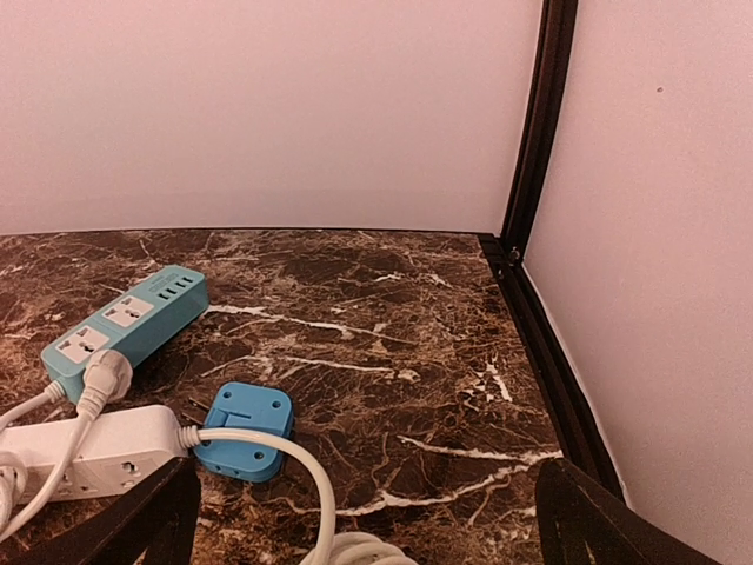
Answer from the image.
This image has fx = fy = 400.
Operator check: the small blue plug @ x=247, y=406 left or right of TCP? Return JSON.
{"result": "left"}
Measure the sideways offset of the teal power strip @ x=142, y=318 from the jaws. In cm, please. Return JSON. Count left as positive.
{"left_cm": 17.2}
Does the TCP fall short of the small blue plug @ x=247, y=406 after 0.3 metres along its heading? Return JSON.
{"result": false}
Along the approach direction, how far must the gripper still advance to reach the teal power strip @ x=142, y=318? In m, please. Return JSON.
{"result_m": 0.176}
